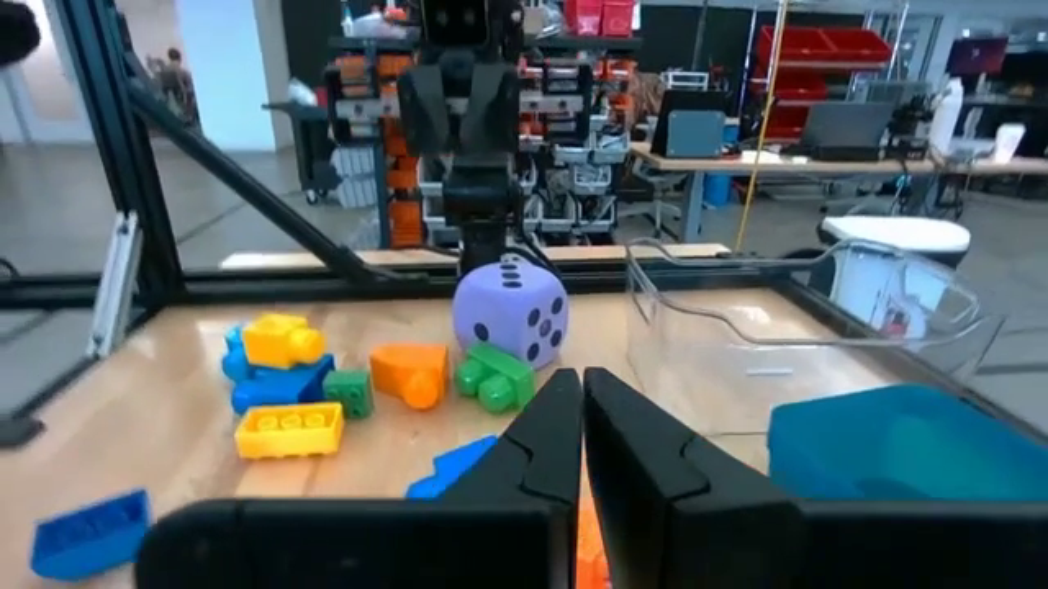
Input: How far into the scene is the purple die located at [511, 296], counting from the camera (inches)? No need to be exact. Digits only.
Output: 17
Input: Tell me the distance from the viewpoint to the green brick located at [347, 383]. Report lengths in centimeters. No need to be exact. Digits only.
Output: 39
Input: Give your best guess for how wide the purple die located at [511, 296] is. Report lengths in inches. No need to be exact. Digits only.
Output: 4
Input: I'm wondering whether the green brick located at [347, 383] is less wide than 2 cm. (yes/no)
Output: no
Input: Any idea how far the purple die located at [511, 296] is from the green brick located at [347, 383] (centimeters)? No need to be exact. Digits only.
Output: 14
